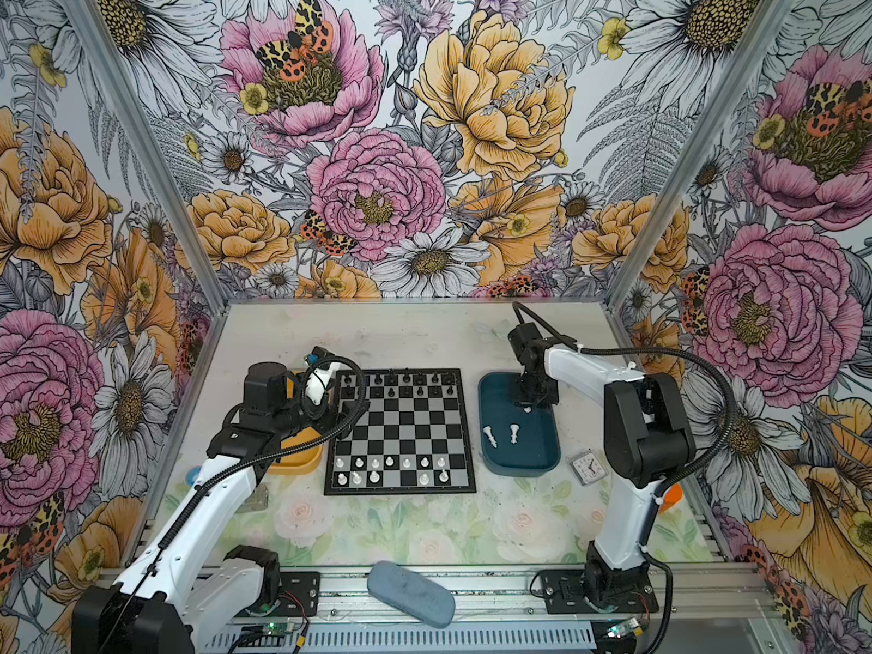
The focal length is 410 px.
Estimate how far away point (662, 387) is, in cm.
54.6
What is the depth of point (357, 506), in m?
0.858
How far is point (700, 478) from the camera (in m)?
0.937
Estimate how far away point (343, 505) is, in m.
0.860
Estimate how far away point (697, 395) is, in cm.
93.8
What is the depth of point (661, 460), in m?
0.530
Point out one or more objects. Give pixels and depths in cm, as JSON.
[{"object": "white chess piece lying", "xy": [486, 428], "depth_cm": 95.3}, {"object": "black white chessboard", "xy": [411, 437], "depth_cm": 93.7}]
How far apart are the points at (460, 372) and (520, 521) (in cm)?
36.8
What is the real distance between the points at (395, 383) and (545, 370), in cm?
40.2
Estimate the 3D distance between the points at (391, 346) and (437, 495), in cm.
42.0
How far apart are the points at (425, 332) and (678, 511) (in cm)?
69.8
